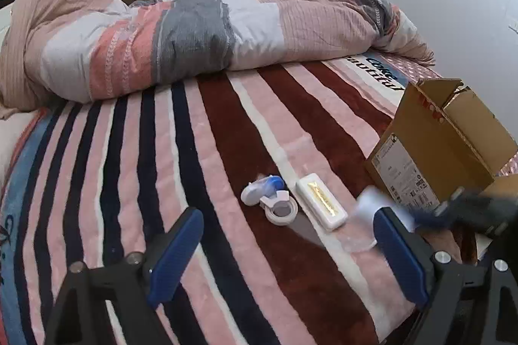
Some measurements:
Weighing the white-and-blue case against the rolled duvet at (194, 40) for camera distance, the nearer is the white-and-blue case.
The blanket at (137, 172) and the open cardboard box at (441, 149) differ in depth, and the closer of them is the open cardboard box.
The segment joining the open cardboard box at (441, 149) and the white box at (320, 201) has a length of 0.168m.
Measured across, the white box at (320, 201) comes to 0.038m.
